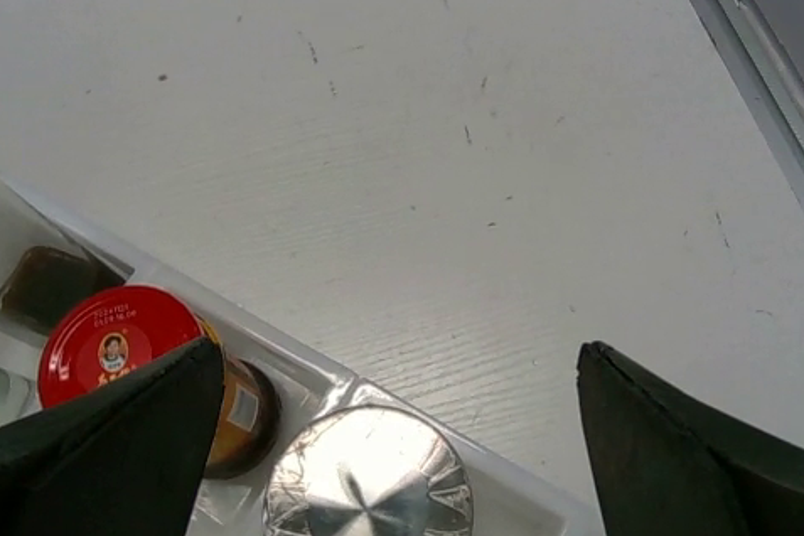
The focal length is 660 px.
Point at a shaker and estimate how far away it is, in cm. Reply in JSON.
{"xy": [369, 513], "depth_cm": 20.9}
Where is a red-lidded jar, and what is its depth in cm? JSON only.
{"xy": [120, 349], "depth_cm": 25.5}
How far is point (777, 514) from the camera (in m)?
0.07
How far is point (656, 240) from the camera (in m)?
0.41
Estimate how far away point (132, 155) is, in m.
0.46
